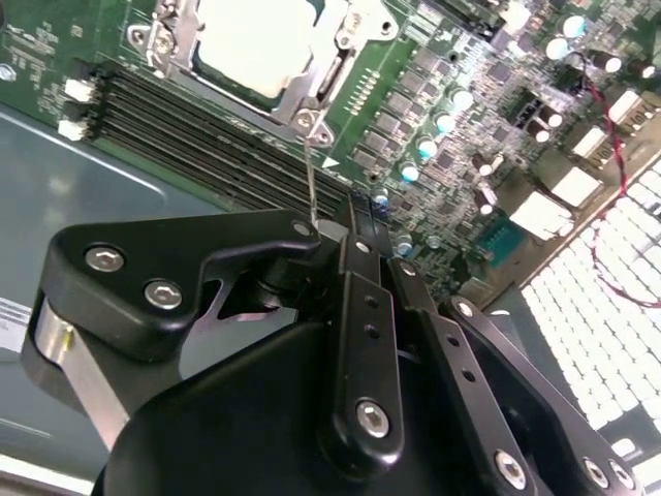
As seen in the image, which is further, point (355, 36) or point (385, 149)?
point (385, 149)

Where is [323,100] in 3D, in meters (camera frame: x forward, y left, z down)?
(0.188, 0.002, -0.067)

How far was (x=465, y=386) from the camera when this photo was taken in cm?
7.8

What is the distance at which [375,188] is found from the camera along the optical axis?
0.21 m

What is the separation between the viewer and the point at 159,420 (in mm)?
55

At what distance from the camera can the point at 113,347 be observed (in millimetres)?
70

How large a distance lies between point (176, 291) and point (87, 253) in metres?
0.02

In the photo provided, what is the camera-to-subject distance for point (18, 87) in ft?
0.64

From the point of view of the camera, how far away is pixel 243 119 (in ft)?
0.65

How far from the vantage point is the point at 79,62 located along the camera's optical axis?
171mm

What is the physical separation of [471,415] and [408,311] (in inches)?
1.37

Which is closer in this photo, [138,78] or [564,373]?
[564,373]

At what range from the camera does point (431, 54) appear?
0.17 m

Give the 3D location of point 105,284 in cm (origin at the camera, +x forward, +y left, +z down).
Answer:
(6.7, 3.7, 0.6)

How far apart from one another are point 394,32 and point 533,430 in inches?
6.18

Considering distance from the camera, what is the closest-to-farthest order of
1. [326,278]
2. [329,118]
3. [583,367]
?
[326,278] < [583,367] < [329,118]

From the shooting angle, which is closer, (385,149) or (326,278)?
(326,278)

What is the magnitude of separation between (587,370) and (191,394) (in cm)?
14.8

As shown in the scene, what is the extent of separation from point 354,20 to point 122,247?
0.460 feet

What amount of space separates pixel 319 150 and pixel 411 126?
0.05 meters

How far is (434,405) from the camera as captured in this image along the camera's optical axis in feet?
0.26

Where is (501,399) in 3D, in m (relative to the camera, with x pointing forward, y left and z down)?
(0.097, -0.041, 0.036)

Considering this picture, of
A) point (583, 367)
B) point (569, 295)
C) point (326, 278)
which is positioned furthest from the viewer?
point (569, 295)
